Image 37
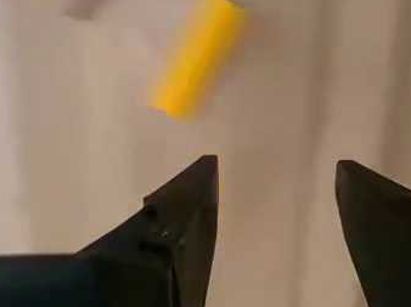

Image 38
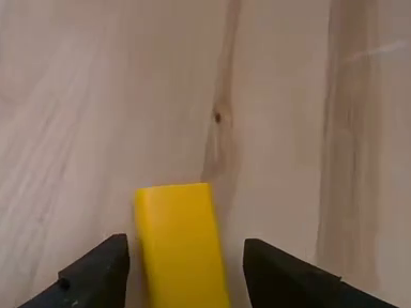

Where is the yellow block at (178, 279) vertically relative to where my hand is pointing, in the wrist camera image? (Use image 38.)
Estimate: 4 millimetres down.
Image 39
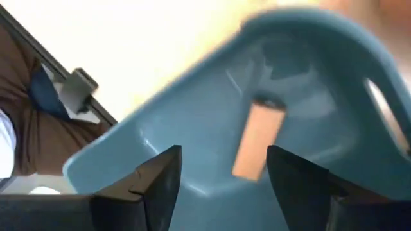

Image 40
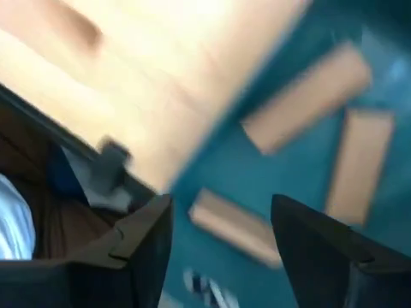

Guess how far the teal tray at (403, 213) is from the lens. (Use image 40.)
Roughly 173 millimetres from the viewpoint.
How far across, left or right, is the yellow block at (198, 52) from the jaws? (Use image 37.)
It comes to 39 millimetres to the left.
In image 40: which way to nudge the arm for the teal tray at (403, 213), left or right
It's right for the teal tray at (403, 213).
